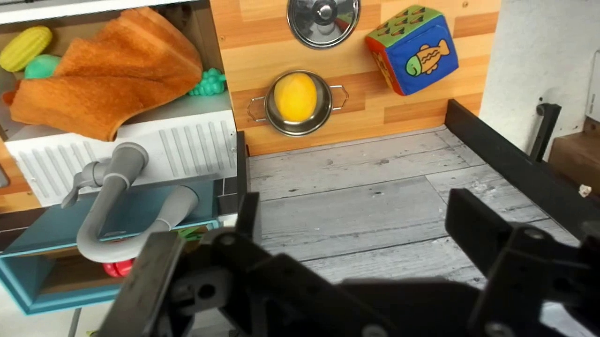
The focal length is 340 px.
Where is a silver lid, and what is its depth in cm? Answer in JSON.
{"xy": [321, 19], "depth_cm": 46.1}
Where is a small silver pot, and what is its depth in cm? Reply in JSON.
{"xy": [294, 129], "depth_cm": 50.9}
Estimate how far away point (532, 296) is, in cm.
7.8
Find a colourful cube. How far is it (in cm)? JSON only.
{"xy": [409, 42], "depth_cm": 40.6}
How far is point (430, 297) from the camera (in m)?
0.087
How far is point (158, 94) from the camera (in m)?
0.485
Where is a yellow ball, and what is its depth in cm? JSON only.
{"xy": [294, 87], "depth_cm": 45.6}
